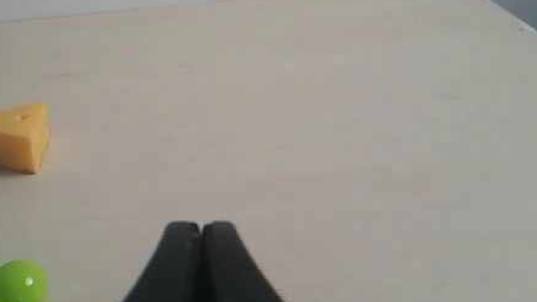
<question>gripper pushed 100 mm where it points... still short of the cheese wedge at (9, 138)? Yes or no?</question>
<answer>Yes</answer>
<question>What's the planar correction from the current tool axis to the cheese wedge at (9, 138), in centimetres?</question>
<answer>13.0 cm to the left and 10.0 cm down</answer>
